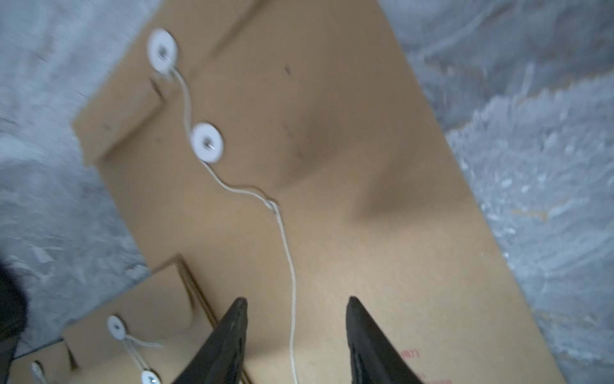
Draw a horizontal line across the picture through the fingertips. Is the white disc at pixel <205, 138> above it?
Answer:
Yes.
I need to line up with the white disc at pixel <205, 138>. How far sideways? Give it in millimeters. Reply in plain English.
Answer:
To line the gripper up with the white disc at pixel <205, 138>, it needs to move 65 millimeters left.
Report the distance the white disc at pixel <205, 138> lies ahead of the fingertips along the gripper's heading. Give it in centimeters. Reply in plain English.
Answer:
To be level with the white disc at pixel <205, 138>, the gripper must still advance 8.5 centimeters.
